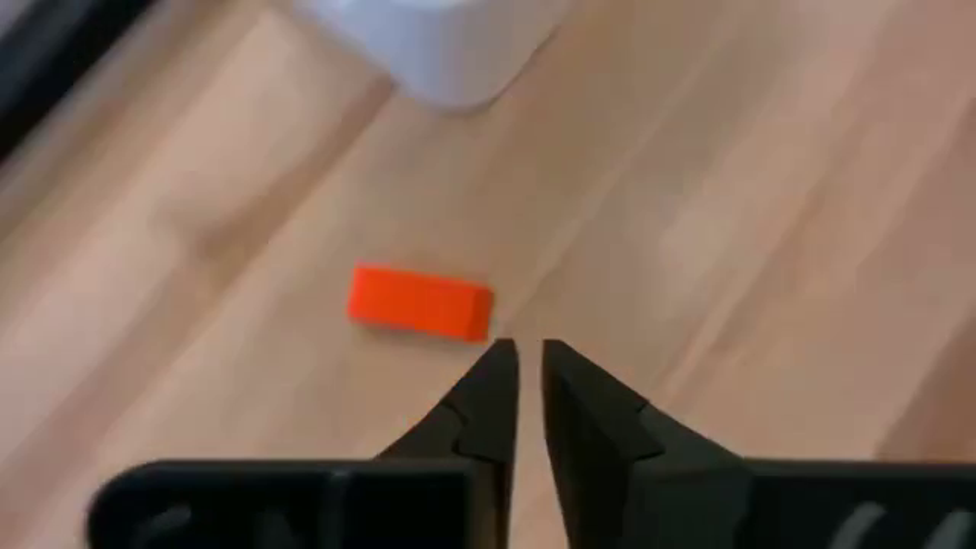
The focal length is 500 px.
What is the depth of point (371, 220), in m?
0.185
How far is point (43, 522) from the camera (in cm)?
17.4
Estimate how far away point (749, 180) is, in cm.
18.8
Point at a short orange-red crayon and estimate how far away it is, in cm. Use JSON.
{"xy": [420, 301], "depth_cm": 18.1}
